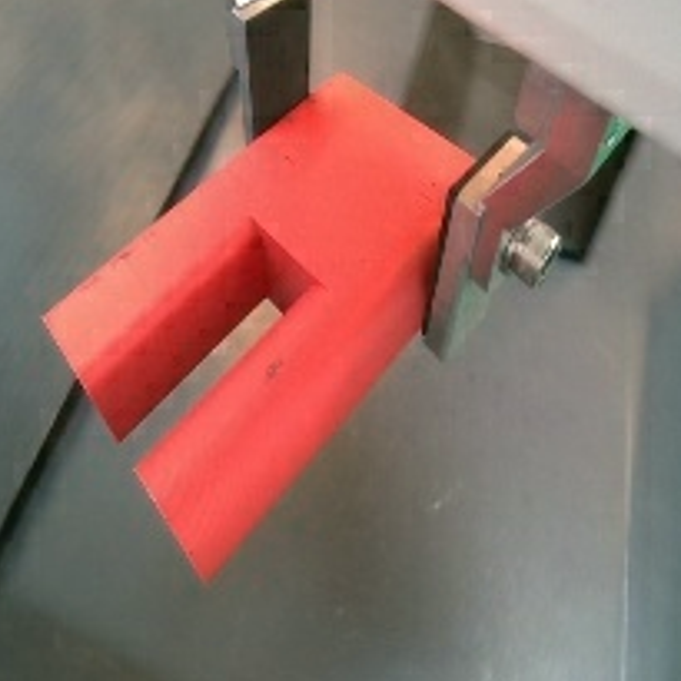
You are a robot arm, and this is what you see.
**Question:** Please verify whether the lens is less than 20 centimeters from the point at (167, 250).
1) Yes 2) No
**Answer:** 1

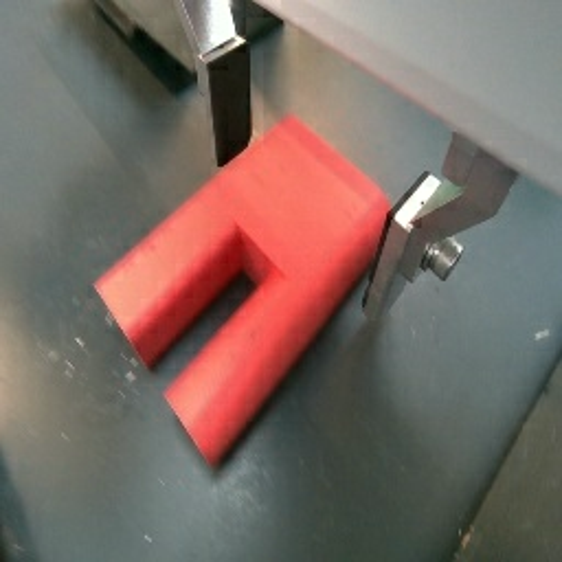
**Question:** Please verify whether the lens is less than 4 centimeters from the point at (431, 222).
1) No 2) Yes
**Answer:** 1

